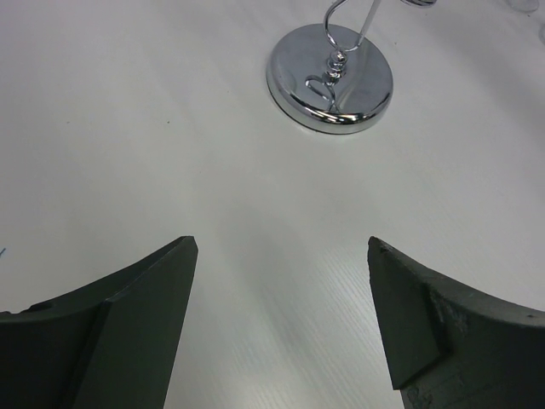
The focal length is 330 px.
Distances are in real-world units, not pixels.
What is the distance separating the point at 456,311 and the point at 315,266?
0.233 meters

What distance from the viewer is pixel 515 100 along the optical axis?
0.421m

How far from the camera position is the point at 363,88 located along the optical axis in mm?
367

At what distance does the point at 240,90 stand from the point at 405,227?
22.7 centimetres

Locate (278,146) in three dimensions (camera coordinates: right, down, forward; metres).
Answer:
(0.002, -0.061, 0.346)

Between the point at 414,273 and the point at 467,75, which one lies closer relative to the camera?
the point at 414,273

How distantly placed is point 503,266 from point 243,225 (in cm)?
26.3

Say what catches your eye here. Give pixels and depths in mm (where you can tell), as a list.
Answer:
- wine glass rack (329, 76)
- table (128, 129): 329 mm

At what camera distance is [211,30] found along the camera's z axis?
395 millimetres

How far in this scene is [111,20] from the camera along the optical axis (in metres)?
0.379

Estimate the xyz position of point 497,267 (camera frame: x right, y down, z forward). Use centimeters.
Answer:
(22.1, 6.2, 32.9)

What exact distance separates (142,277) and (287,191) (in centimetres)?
23.8

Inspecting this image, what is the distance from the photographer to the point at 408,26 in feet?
1.458

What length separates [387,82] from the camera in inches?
14.88

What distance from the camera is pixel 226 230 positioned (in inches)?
11.97

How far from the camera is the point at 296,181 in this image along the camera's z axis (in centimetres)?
33.3

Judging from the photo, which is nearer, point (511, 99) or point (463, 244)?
point (463, 244)
